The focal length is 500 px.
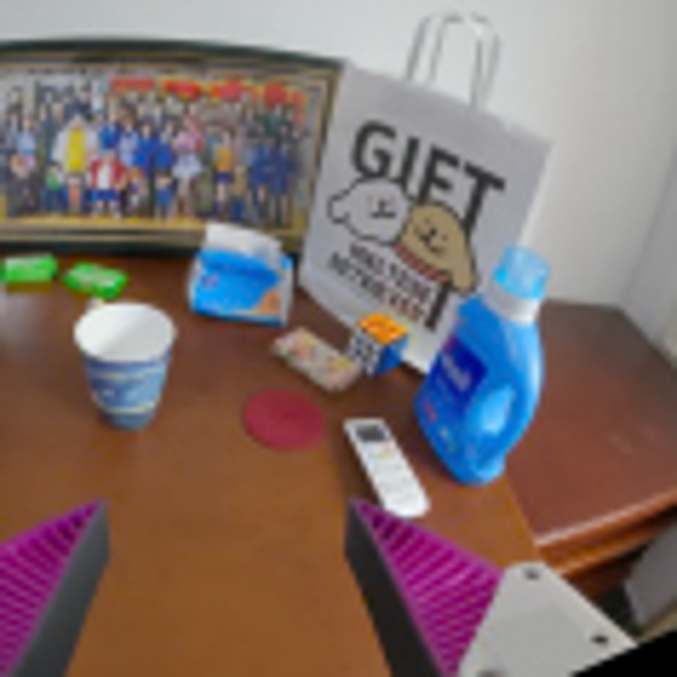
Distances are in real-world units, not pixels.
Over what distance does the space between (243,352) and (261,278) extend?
10.9 centimetres

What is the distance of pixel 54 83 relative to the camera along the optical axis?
585mm

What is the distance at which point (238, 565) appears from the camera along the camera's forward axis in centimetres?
39.0

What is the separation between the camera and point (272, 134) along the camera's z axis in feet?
2.410

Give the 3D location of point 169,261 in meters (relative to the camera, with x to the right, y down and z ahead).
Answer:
(-0.268, -0.124, 0.762)

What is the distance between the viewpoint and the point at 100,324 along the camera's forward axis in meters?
0.444

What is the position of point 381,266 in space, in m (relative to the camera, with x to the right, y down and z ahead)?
(0.059, -0.094, 0.659)

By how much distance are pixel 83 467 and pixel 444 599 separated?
0.421 metres

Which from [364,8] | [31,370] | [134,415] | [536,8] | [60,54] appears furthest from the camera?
[536,8]

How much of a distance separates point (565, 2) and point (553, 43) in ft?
0.330

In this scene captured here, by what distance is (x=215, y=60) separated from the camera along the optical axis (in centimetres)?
64.5

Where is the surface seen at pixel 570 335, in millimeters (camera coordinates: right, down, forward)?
(538, -2, 1058)

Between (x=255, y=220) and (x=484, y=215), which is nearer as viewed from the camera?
(x=484, y=215)

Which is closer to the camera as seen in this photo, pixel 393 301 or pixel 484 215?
pixel 484 215

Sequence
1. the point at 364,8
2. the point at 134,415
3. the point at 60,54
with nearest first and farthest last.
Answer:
the point at 134,415 → the point at 60,54 → the point at 364,8

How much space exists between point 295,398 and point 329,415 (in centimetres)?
4.4

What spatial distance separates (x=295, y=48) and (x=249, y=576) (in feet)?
2.410

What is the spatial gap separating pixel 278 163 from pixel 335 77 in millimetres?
169

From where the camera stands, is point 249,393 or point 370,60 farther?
point 370,60

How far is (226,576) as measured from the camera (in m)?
0.378

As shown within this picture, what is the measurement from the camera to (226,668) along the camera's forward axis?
0.313 meters

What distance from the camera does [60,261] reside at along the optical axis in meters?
0.687

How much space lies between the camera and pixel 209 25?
0.641 metres
